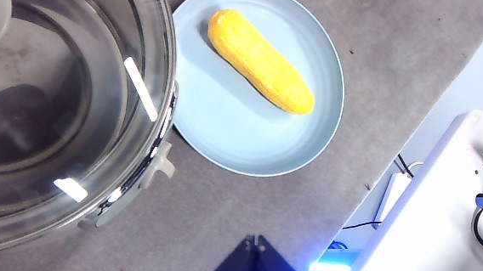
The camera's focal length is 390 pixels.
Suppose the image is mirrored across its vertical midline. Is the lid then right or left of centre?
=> right
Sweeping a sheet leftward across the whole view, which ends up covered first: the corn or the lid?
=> the corn
